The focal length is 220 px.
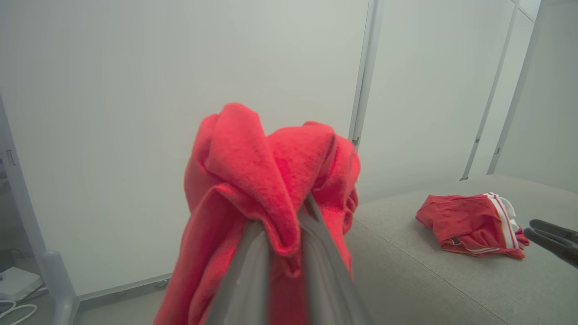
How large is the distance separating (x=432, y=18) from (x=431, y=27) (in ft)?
0.10

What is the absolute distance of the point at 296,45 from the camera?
671 millimetres

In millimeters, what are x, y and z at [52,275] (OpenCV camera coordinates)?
(-620, 270, 535)

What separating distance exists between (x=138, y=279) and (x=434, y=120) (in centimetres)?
142.9

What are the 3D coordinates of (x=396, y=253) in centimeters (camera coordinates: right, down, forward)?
(24.4, 18.5, 49.8)

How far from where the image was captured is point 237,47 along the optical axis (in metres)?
0.59

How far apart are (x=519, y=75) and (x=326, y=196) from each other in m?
1.87

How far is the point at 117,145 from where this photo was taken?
52.8 centimetres

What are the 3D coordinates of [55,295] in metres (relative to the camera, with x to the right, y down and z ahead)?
(-0.629, 0.331, 0.548)

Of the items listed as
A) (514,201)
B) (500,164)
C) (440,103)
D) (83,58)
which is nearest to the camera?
(83,58)

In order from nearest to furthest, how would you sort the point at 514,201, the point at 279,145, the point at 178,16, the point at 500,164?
the point at 279,145, the point at 178,16, the point at 514,201, the point at 500,164

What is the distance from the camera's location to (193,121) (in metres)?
0.60

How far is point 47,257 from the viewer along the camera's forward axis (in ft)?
1.71

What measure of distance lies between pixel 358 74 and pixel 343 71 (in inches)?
2.98

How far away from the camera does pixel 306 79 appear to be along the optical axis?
0.72m

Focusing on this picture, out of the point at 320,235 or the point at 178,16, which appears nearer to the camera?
the point at 320,235

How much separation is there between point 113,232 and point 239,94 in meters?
0.52

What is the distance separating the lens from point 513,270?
1.306 feet

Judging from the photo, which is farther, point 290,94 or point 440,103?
point 440,103

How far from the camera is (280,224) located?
0.236 ft

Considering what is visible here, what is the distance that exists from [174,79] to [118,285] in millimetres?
620

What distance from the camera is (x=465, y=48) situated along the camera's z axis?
1.04 metres
